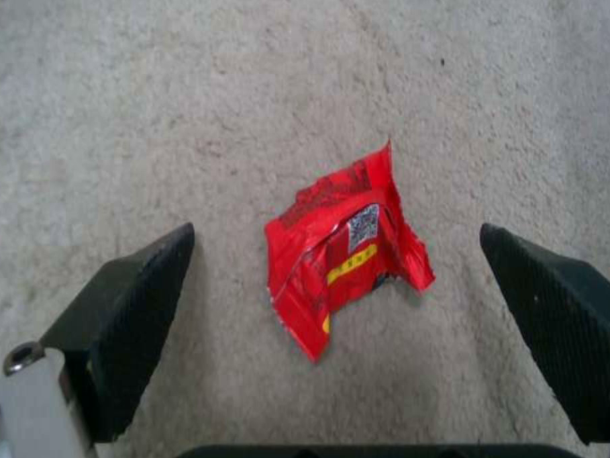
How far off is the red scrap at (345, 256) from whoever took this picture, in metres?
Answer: 0.119 metres
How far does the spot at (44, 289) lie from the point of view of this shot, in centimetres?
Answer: 11.2 centimetres
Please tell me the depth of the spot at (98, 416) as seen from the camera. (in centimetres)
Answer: 7.0 centimetres
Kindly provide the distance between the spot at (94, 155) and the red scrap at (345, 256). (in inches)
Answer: 4.0 inches
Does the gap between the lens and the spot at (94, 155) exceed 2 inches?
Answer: yes
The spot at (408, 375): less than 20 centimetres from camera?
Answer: yes
